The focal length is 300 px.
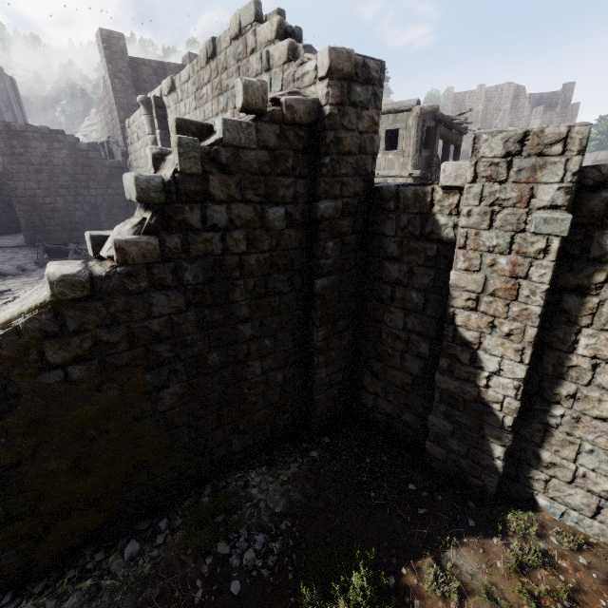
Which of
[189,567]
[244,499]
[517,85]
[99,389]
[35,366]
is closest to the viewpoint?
[35,366]

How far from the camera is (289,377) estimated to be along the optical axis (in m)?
6.66

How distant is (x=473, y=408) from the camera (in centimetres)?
551

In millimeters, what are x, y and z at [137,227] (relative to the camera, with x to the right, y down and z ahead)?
(-2286, -1049, 4168)

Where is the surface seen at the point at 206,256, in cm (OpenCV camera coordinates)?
(-153, -74, 477)

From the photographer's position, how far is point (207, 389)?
549 cm

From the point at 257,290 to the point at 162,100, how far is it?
1046 centimetres

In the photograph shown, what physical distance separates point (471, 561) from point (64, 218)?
79.5 feet

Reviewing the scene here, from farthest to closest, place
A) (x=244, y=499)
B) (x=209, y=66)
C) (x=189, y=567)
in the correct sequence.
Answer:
(x=209, y=66) → (x=244, y=499) → (x=189, y=567)

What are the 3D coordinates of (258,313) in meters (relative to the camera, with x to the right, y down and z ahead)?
(-0.84, 0.19, 5.68)

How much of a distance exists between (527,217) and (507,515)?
528 cm

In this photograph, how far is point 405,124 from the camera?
1394 centimetres

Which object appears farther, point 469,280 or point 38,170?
point 38,170

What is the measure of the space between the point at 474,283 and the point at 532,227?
42.7 inches

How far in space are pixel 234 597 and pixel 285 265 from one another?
516 cm

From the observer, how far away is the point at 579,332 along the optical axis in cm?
457

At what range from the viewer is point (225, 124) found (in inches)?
170

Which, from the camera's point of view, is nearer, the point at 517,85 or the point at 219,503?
the point at 219,503

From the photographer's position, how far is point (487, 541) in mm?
5180

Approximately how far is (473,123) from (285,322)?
221 ft

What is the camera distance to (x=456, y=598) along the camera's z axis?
4.39 meters

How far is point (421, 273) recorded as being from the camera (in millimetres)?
5812

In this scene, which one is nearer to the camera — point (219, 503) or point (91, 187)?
point (219, 503)
